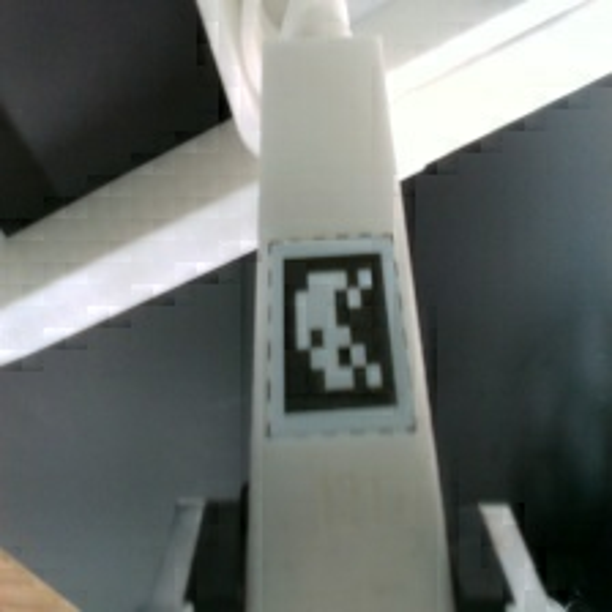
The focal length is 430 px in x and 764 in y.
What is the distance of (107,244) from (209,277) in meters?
0.060

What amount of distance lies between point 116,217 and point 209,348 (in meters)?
0.085

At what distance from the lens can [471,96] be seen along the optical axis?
164 mm

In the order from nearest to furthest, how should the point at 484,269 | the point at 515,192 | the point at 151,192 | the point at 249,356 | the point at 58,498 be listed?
the point at 151,192 → the point at 515,192 → the point at 484,269 → the point at 249,356 → the point at 58,498

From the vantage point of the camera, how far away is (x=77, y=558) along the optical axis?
0.387 meters

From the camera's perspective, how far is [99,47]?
178mm

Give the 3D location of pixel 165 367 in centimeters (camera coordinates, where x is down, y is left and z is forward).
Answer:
(2.4, 9.2, 27.4)

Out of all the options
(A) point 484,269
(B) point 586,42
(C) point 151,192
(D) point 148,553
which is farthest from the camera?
(D) point 148,553

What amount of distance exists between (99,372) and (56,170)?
93 millimetres

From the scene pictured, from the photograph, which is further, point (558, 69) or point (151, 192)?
point (151, 192)

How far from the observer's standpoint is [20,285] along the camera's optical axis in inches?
7.92

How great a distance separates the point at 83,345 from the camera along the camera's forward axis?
0.855 ft

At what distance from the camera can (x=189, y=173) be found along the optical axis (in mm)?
192

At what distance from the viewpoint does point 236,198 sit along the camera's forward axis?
177 mm

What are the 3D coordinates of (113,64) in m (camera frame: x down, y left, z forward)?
(-0.056, 0.082, 0.181)

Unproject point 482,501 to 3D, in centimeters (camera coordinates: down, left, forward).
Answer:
(9.8, -15.0, 37.8)

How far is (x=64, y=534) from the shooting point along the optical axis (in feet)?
1.198

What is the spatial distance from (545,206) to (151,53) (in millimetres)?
199

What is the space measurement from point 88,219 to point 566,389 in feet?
1.021

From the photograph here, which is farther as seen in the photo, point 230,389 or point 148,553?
point 148,553

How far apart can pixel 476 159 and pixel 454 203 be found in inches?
0.68

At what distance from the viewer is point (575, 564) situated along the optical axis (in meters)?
0.458

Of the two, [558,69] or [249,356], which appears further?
[249,356]
